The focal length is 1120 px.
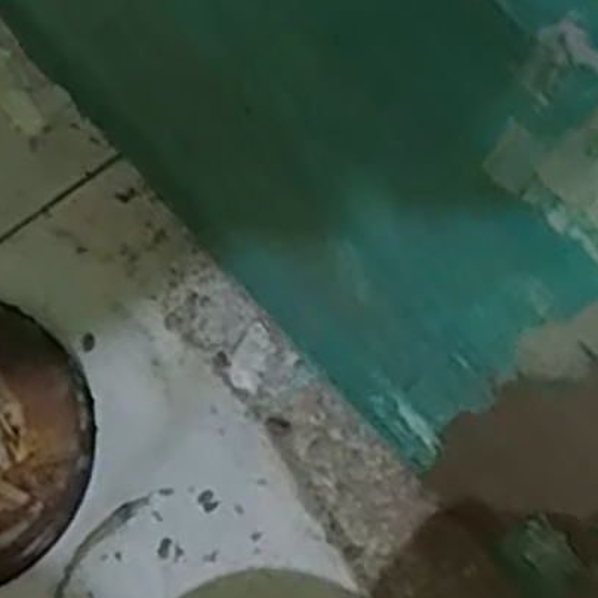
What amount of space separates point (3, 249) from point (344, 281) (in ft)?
0.67

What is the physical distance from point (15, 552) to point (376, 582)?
171mm

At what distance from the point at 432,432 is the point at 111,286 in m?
0.18

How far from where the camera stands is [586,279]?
31.2cm

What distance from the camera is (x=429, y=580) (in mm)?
538

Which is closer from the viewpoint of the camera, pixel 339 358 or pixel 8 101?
pixel 339 358

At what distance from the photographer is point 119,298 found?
1.866 ft

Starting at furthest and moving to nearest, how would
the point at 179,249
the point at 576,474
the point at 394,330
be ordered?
1. the point at 179,249
2. the point at 394,330
3. the point at 576,474

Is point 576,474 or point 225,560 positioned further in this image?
point 225,560

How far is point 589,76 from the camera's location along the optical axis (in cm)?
25.9

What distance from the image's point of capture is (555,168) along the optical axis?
290 millimetres

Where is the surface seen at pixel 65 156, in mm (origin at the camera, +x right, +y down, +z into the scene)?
(-124, -76, 592)

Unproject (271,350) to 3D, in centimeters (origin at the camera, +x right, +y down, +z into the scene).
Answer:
(-1.4, 2.6, 56.4)

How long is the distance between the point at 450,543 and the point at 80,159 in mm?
275

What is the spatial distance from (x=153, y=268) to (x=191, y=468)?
0.11m

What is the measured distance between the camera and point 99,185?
58.9 centimetres

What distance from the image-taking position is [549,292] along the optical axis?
0.33 metres

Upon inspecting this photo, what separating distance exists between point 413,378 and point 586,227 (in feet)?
0.62

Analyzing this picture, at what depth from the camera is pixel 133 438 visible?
0.54 metres

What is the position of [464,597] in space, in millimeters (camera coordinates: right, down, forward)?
(79, 143, 537)

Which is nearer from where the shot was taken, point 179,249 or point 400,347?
point 400,347

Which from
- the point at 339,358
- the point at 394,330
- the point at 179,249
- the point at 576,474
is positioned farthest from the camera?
the point at 179,249

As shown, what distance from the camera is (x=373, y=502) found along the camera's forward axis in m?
0.55
